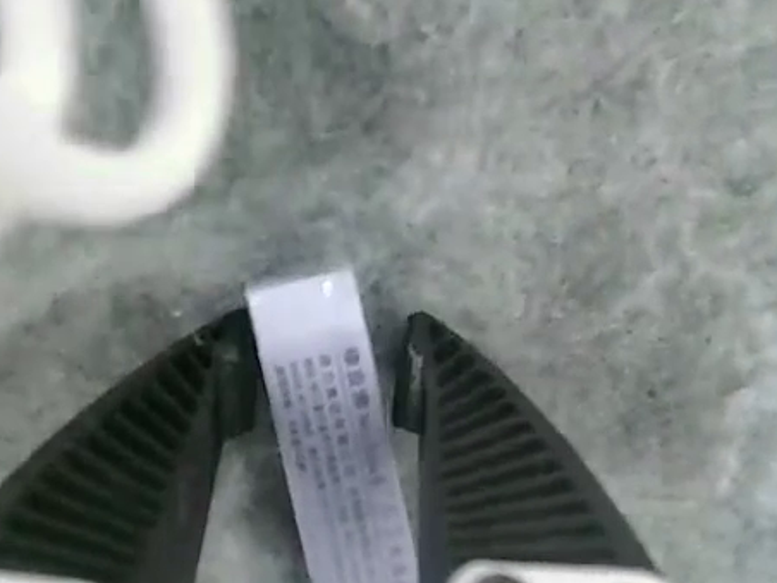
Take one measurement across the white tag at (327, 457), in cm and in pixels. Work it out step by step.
Physical size ≈ 1.5 cm
Endpoints: (284, 467), (390, 443)
Apparent size = √((390 − 284)² + (467 − 443)²) = 109 px
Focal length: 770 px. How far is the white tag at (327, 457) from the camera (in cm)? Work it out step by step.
Distance = focal length × physical size / apparent size = 770 × 1.5 / 109 = 10.6 cm
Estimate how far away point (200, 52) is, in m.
0.12
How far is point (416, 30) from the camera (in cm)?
12.0
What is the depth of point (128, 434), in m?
0.10
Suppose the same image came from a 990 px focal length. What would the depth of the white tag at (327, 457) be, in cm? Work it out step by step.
Distance = focal length × physical size / apparent size = 990 × 1.5 / 109 = 13.6 cm
